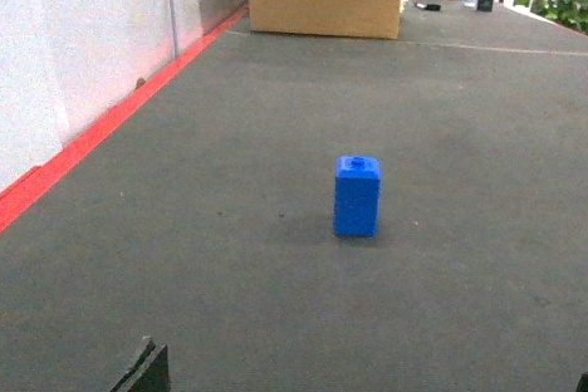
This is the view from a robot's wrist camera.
Measured across, the bright-blue block at column 358, row 177 comes to 4.4 cm.
The longest measurement of the bright-blue block at column 358, row 177 is around 8.4 cm.
The distance from the camera to the bright-blue block at column 358, row 177 is 51.7 cm.
